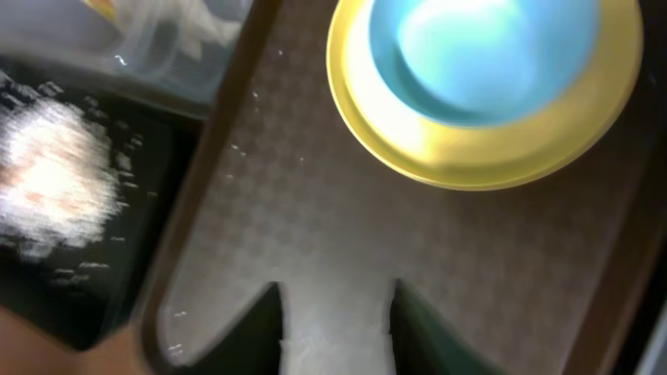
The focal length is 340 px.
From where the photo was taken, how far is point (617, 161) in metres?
0.209

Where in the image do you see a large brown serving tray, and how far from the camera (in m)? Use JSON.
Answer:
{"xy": [470, 240], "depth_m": 0.225}

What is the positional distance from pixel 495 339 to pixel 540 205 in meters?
0.091

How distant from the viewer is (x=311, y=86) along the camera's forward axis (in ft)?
0.847

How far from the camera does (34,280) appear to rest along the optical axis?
0.303 metres

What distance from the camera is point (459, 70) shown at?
0.231m

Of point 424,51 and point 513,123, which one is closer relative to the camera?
point 513,123

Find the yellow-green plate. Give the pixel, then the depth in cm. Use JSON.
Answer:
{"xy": [418, 156], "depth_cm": 22.9}

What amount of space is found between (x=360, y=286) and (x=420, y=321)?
0.170 meters

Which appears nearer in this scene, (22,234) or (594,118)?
(594,118)

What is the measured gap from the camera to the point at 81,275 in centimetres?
29.3

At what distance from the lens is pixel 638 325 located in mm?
200

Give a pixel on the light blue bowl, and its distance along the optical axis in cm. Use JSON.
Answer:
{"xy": [490, 52], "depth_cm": 22.7}

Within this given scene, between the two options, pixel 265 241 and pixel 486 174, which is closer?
pixel 486 174

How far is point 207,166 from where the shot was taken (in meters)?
0.265

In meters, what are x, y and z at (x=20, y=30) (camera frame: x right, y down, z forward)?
(-0.297, -0.149, 0.322)

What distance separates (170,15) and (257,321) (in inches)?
10.01

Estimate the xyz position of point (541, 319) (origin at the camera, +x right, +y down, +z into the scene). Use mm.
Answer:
(133, 84, 212)

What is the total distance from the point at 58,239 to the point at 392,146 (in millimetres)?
304

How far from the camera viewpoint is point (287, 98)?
262 millimetres
